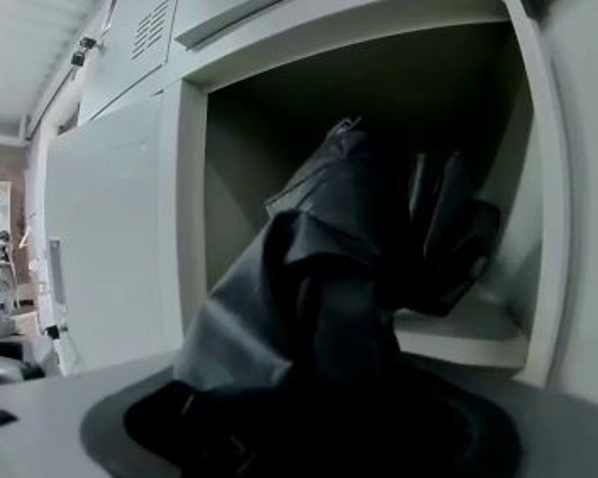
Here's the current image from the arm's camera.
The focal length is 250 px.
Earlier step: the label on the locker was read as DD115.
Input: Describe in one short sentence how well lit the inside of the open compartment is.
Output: The inside of the open compartment is dim, especially towards the top and back.
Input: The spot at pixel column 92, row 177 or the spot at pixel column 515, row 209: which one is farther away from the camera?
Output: The spot at pixel column 92, row 177
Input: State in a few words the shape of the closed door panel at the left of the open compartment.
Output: Flat and roughly rectangular
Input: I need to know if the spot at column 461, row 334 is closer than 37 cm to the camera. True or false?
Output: True
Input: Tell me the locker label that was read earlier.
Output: DD115
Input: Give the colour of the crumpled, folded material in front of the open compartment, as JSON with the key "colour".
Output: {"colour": "black"}
